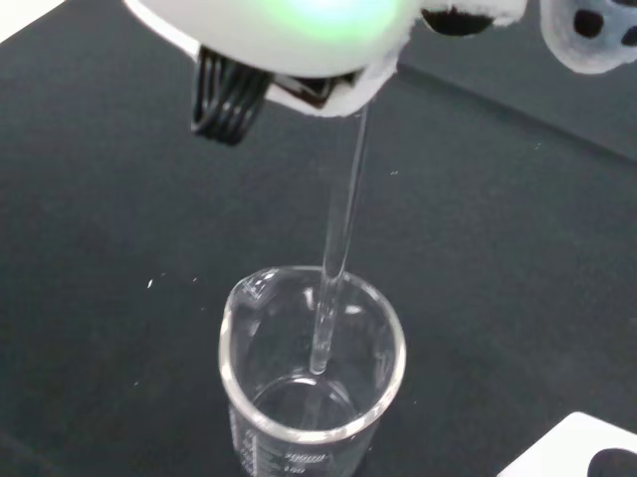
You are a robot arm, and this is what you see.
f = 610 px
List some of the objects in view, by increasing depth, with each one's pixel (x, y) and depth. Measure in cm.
white plastic part: [567, 450]; 21.8 cm
clear glass beaker: [287, 419]; 29.8 cm

